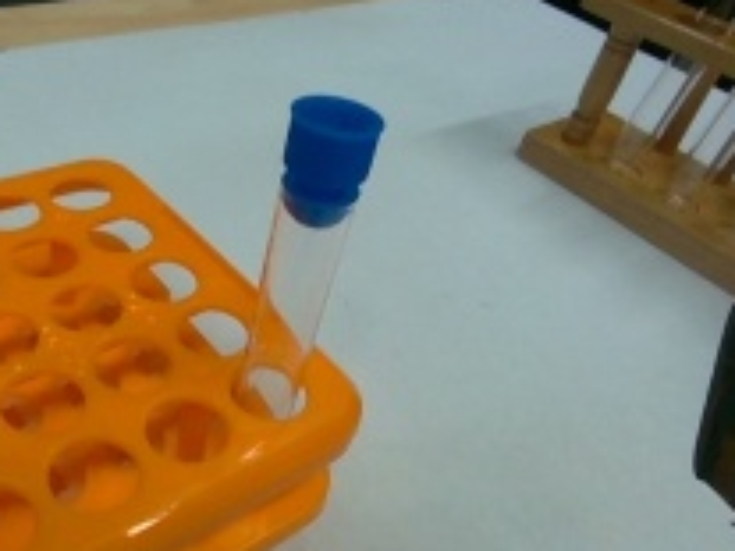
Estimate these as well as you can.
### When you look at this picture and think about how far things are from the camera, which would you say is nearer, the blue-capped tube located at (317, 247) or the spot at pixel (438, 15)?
blue-capped tube located at (317, 247)

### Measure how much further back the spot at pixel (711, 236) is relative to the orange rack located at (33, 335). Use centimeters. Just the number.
18.4

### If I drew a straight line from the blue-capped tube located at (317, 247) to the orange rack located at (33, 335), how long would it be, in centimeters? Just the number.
7.6

